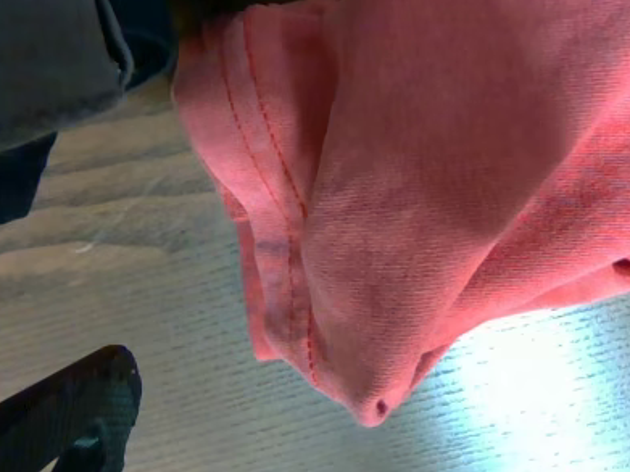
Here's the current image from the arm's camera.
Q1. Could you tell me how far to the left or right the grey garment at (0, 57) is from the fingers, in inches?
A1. Roughly 1.6 in left.

